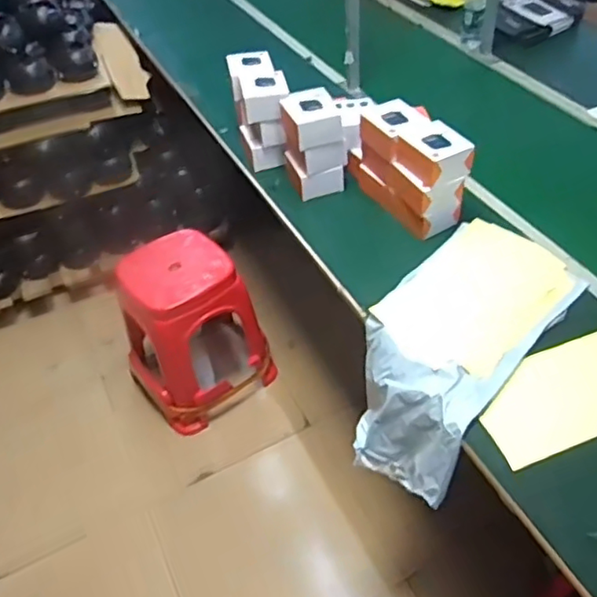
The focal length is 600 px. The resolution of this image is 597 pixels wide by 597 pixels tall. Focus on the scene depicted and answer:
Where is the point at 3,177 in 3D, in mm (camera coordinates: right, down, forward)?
(-867, -356, 1827)

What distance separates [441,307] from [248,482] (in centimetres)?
86.9

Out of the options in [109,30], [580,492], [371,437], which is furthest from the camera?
[109,30]

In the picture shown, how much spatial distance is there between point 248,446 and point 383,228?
2.490ft

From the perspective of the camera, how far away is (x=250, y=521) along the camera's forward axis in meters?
1.60

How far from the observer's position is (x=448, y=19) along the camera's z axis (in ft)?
6.15

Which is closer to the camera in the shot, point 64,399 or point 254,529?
point 254,529

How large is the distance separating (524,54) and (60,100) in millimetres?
1335

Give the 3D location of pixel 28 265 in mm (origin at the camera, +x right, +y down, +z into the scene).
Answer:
(-842, -103, 1942)

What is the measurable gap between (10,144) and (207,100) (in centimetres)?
63.4

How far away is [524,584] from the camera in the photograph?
1.23m

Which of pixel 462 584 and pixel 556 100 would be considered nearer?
pixel 462 584

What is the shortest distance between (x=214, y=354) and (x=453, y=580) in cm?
94.1

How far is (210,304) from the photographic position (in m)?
1.57

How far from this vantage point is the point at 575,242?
1.68 metres

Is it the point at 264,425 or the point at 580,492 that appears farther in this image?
the point at 264,425

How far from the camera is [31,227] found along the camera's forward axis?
1.91 meters

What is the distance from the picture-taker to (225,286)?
157.1 centimetres

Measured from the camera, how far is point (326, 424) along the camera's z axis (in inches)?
66.85

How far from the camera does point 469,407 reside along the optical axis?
89.8 cm

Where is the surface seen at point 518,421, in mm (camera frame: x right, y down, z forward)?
(333, 186, 900)

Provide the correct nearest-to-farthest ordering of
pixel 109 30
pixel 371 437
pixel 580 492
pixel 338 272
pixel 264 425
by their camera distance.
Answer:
pixel 580 492, pixel 371 437, pixel 338 272, pixel 264 425, pixel 109 30

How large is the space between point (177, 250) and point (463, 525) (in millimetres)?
932
